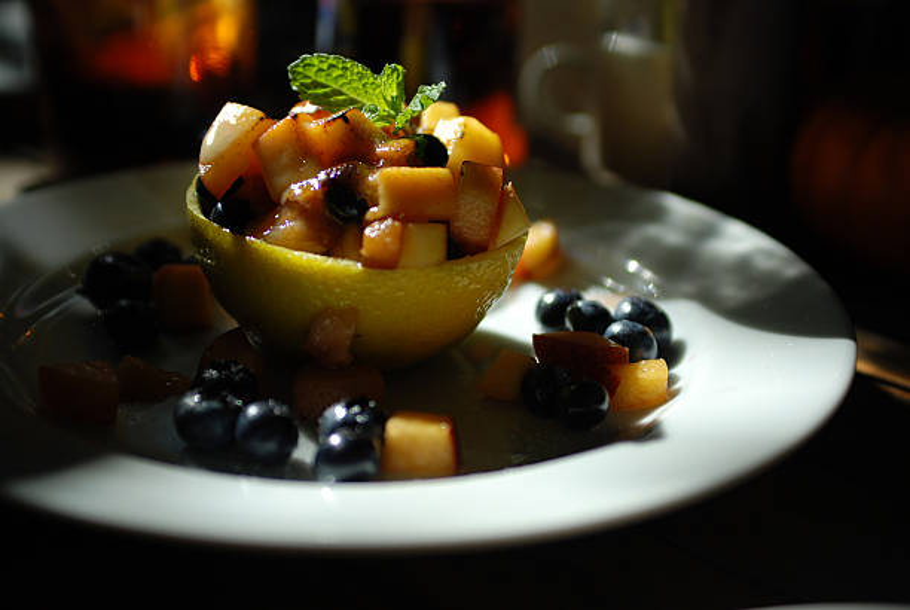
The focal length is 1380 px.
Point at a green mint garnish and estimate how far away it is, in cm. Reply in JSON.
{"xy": [360, 88], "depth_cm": 37.1}
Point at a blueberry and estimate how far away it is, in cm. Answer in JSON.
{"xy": [116, 278], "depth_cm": 39.2}
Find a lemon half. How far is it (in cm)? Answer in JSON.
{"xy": [344, 283], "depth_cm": 34.9}
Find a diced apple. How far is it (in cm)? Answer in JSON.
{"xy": [229, 146], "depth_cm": 36.2}
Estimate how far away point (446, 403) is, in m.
0.357
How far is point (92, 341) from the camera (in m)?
0.378
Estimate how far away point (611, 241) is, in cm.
44.2
